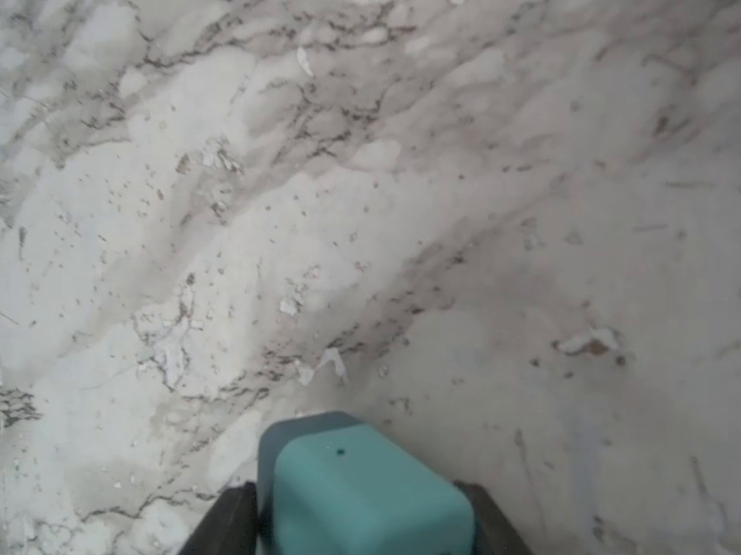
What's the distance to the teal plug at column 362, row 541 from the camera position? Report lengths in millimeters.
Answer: 66 mm
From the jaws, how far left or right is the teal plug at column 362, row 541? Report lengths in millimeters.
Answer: 3 mm right
